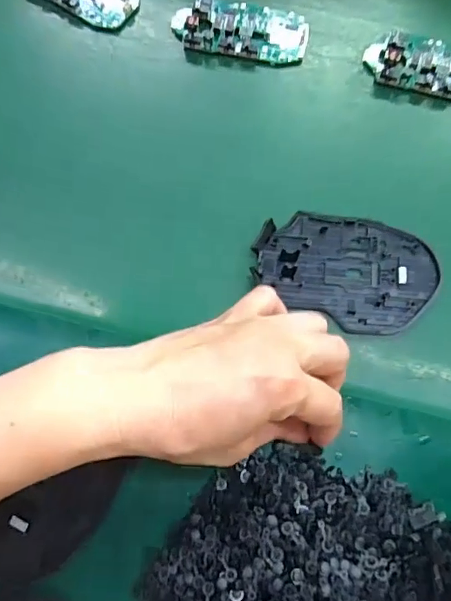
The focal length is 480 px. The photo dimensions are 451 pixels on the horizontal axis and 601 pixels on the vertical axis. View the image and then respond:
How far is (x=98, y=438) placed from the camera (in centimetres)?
19.3

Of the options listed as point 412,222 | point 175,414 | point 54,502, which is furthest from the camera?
point 412,222

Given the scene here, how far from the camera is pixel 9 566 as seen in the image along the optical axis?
10.03 inches

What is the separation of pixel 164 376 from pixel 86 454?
44 mm

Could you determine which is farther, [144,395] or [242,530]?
[242,530]

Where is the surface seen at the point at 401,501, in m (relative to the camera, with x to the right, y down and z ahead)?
(0.096, 0.110, 0.262)

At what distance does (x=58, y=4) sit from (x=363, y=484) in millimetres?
392

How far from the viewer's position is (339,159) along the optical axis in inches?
24.05

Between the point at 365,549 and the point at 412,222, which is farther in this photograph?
the point at 412,222

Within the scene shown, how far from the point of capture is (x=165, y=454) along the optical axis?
20.5 cm

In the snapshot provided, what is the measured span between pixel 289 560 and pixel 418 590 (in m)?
0.07

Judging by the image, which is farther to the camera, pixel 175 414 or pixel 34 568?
pixel 34 568

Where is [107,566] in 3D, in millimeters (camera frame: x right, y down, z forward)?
(-64, 145, 260)

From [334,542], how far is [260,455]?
57 millimetres

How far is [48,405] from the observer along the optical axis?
193 millimetres

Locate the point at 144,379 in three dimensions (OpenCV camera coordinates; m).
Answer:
(-0.035, 0.034, 0.205)

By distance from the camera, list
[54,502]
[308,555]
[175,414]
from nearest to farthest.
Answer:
[175,414], [308,555], [54,502]

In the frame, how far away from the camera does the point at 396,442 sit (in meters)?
0.28

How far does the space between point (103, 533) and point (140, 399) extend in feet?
0.37

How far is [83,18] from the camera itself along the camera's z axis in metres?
0.36

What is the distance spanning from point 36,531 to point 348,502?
0.556ft

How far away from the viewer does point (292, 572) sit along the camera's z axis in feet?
0.77

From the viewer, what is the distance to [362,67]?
1.159 feet
